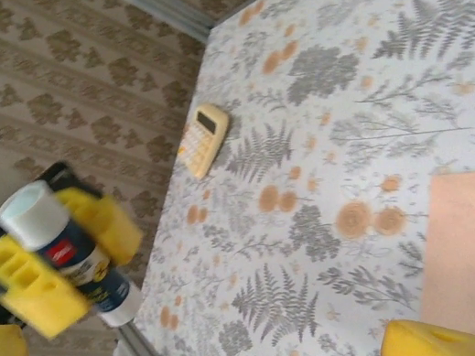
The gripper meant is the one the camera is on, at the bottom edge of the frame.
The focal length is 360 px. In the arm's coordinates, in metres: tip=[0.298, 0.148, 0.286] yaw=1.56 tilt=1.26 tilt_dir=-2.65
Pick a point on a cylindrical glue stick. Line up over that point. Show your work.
Cylindrical glue stick: at (31, 215)
Spot straight below the gripper: right of the picture
Offset right in the picture ≈ -0.067 m
Offset up in the picture ≈ 0.057 m
Picture right, in the arm's axes = (cos(yaw), sin(yaw)) = (cos(1.56), sin(1.56)) = (0.011, 1.000)
Picture up, in the arm's axes = (-sin(yaw), cos(yaw)) = (-1.000, 0.011)
Move = offset right × picture right + offset up × picture up = -0.067 × (0.011, 1.000) + 0.057 × (-1.000, 0.011) = (-0.058, -0.066) m
Target = tip + move = (0.298, 0.148) + (-0.058, -0.066) = (0.240, 0.082) m
Distance to move = √((-0.058)² + (-0.066)²) = 0.088 m
Lined up already (within 0.02 m)? 0.088 ≥ 0.02, so no
